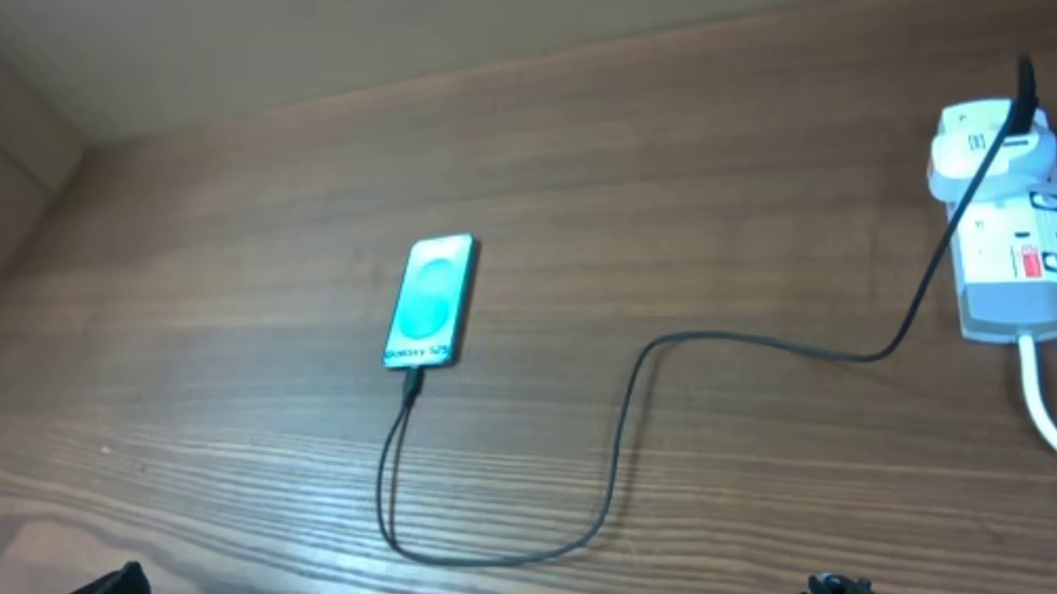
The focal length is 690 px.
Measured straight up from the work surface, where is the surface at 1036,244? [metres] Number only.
0.022
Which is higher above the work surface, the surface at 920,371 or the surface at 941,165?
surface at 941,165
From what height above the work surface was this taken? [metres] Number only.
0.458
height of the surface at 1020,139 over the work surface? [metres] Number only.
0.058
